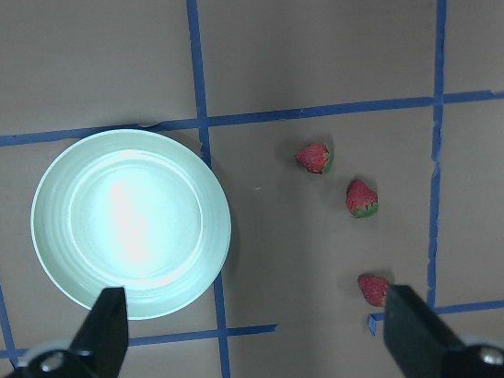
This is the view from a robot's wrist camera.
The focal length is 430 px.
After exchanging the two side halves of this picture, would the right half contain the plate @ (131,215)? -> Yes
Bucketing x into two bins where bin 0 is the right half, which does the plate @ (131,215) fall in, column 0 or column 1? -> Column 1
